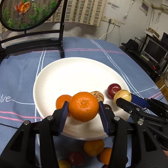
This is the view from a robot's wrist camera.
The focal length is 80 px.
farther from viewpoint the white plate at (51,77) vs the spot at (63,25): spot at (63,25)
less depth (the spot at (111,94) vs the spot at (107,64)): spot at (111,94)
measured depth of the spot at (20,105) (cm): 15
more distant of the spot at (77,55) / the spot at (90,144): spot at (77,55)
distance the spot at (77,55) to the white plate at (51,77) (cm): 18
depth at the spot at (74,86) (cm): 22
